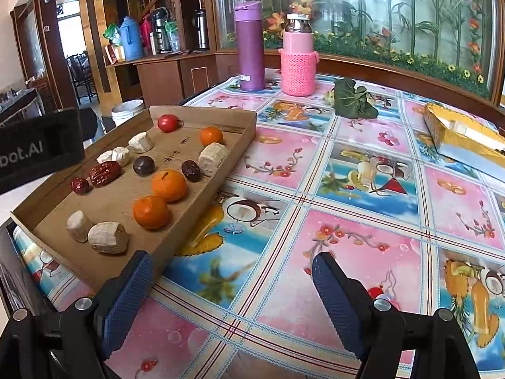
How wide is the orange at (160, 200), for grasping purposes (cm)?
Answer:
About 3.3 centimeters, judging by the image.
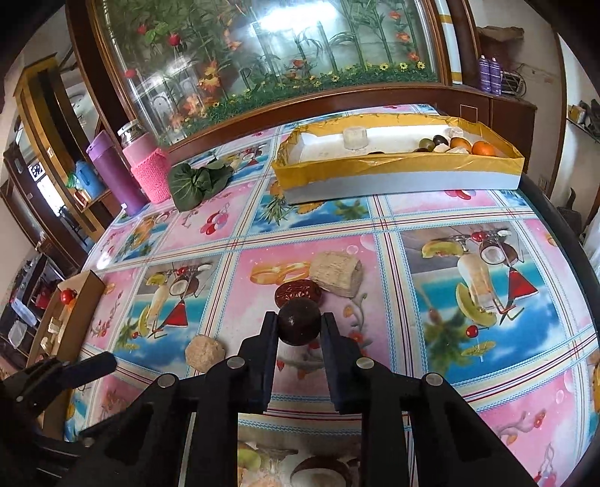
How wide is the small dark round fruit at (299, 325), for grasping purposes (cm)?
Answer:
About 2.2 centimeters, judging by the image.
